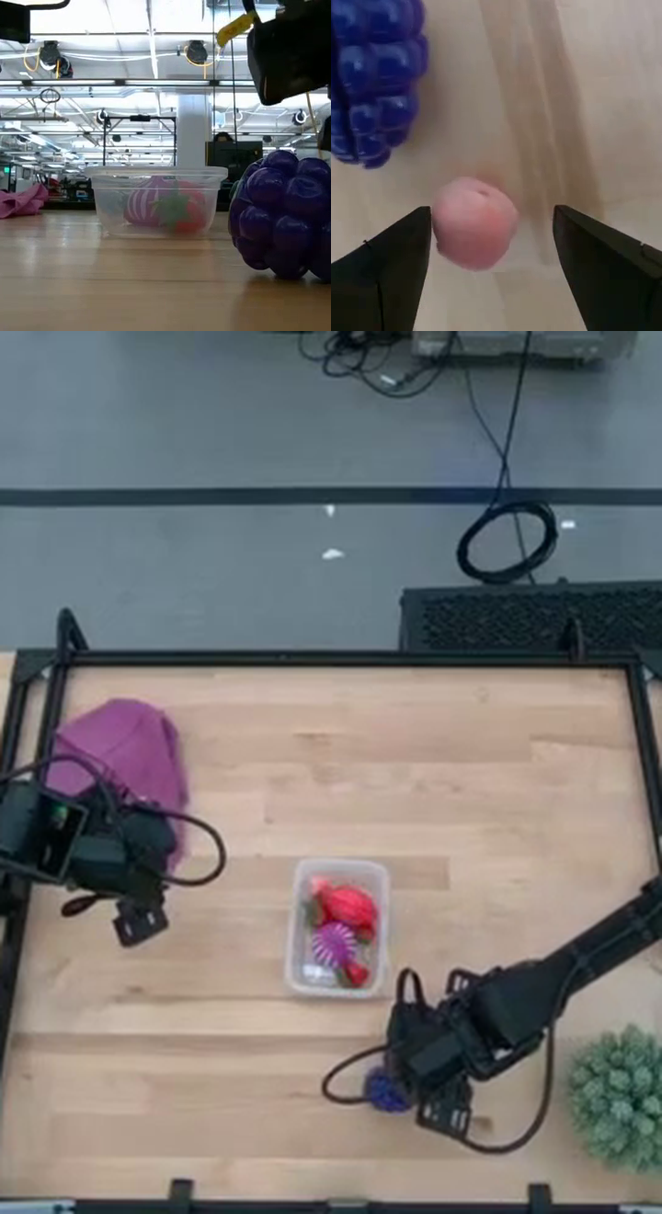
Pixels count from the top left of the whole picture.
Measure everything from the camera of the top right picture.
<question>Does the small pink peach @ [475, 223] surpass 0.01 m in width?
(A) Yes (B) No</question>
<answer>A</answer>
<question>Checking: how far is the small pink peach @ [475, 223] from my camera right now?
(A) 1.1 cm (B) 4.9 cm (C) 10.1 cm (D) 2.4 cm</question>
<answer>C</answer>
